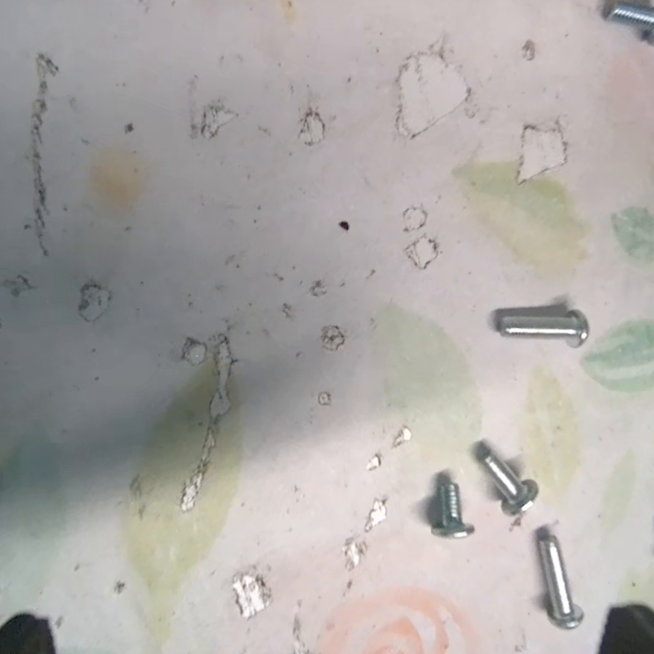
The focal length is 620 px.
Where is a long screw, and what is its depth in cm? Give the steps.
Position in the image: (557, 576)
Edges: (537, 529), (570, 628)
Size in pixels = sqrt((570 - 537)^2 + (628 - 529)^2) = 104 px
Actual size: about 3.0 cm
Depth = focal length * actual size / size in pixels = 620 * 3.0 / 104 = 17.9 cm
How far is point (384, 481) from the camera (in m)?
0.16
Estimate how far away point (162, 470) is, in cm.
14.8
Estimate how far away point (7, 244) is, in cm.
13.6
